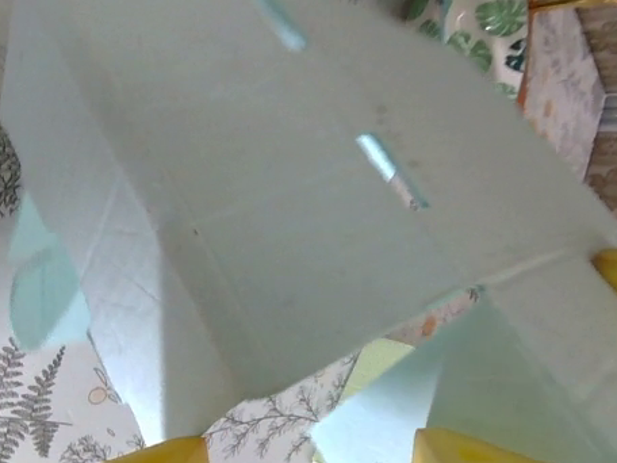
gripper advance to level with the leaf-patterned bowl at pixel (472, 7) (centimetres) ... 36
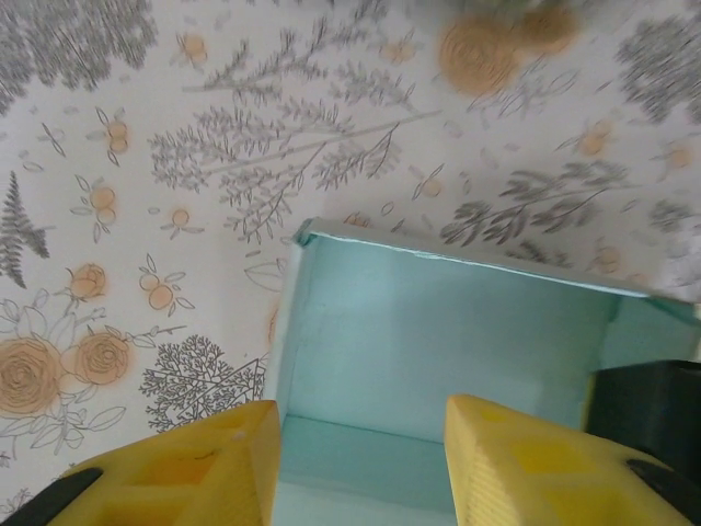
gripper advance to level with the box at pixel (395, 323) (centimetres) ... 11
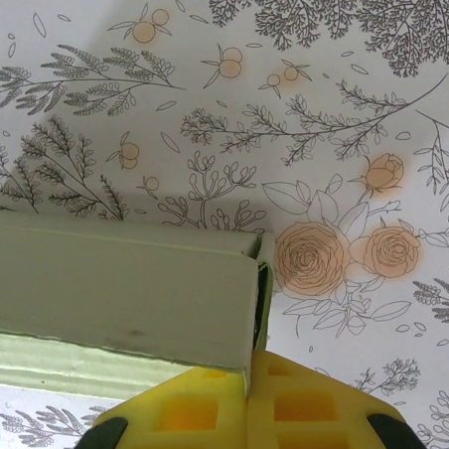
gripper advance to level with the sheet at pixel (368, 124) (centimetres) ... 12
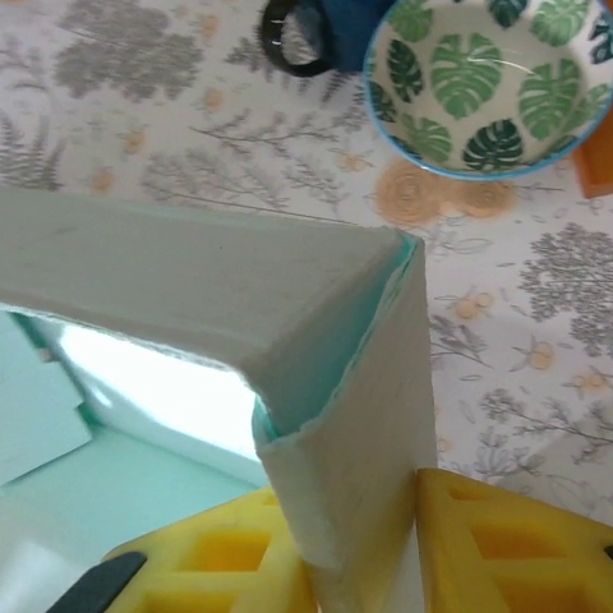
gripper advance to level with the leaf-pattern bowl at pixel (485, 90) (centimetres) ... 25
